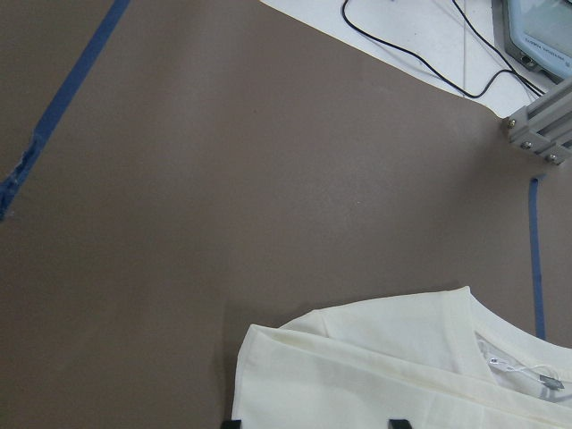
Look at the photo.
[request] Find the distance between the spot at (300, 373) and the spot at (242, 236).
a: 9 cm
b: 18 cm
[reply] a
[request] distance camera the spot at (520, 189)
a: 26 cm
b: 40 cm
[reply] b
[request] distance from the spot at (70, 220) to the spot at (217, 16)?
a: 21 cm
b: 9 cm
[reply] a
[request] Where along the depth axis is the spot at (242, 236), counting from the camera?
a: 28 cm
b: 14 cm
[reply] a
[request] Of the two, the spot at (485, 30) and the spot at (300, 373), which one is farther back?
a: the spot at (485, 30)
b: the spot at (300, 373)
[reply] a
